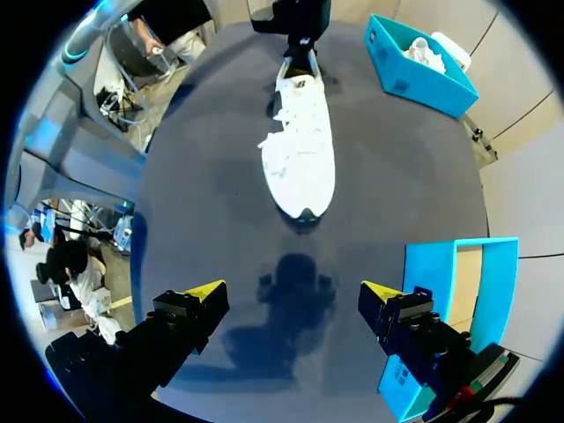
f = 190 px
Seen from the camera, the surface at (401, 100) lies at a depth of 38 centimeters.
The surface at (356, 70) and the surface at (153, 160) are 62 centimeters apart.
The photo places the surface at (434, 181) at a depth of 34 centimeters.
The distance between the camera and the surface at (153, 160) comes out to 37 centimeters.
